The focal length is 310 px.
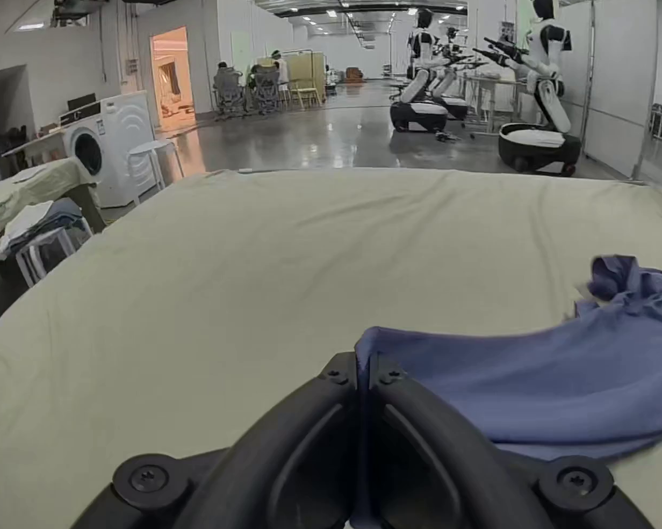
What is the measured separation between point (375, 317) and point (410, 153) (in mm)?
2743

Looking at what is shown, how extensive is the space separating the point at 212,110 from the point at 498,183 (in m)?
7.275

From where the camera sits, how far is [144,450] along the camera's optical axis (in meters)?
0.230

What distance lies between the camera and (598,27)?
1573 millimetres

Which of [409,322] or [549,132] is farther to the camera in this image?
[549,132]

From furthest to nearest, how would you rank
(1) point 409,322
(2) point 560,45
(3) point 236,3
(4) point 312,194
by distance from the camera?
(3) point 236,3, (2) point 560,45, (4) point 312,194, (1) point 409,322

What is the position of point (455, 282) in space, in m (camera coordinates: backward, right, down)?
(-0.401, 0.172, 0.028)

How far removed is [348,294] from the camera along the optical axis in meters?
0.406

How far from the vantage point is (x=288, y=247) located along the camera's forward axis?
519 millimetres

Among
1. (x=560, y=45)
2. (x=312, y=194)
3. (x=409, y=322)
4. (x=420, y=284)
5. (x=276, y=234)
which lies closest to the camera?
(x=409, y=322)

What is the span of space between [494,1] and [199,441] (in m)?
6.779

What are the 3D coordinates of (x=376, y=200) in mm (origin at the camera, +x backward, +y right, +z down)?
(-660, 101, -143)

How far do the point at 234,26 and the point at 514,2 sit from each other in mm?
6247

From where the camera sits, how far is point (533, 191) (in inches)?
25.74

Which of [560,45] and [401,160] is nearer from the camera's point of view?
[560,45]

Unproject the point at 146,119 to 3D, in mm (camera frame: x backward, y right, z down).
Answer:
(-2126, -1626, -1171)

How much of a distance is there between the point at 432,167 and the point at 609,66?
223.2cm

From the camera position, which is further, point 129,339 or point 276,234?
point 276,234

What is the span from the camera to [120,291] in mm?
441

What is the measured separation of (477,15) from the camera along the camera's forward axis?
391.3cm

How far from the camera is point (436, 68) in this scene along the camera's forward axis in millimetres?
3067

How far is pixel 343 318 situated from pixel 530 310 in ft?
0.786

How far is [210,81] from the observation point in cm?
589.0
